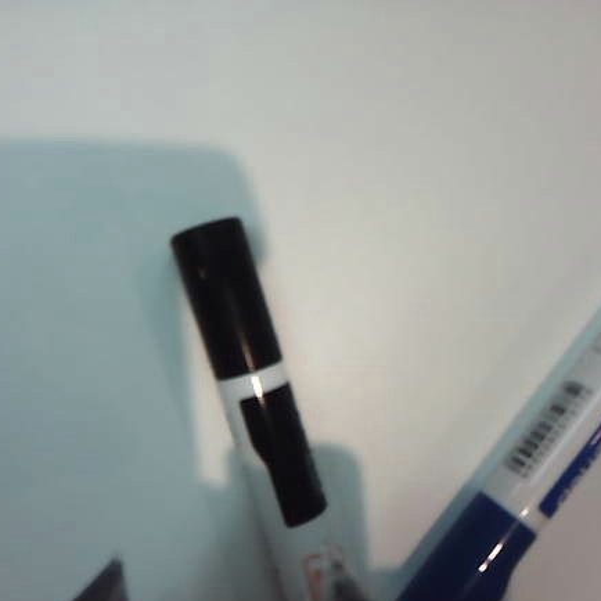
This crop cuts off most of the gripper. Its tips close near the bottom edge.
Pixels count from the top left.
**how far do the fingers have to go forward to get to the blue marker at <567, 464>
Tell me briefly.**
Estimated 3.9 centimetres.

**how far do the fingers have to go forward to get to the black marker at <249, 371>
Tell me briefly.**
Estimated 4.2 centimetres.

**How big is the sideways gap from the hand to the blue marker at <567, 464>, and which way? Tell me briefly.**
It's 6.8 centimetres right.

**In the wrist camera image, does the gripper need to move up or down to point straight at the black marker at <249, 371>? Tell me briefly.**
Up, in its own frame.

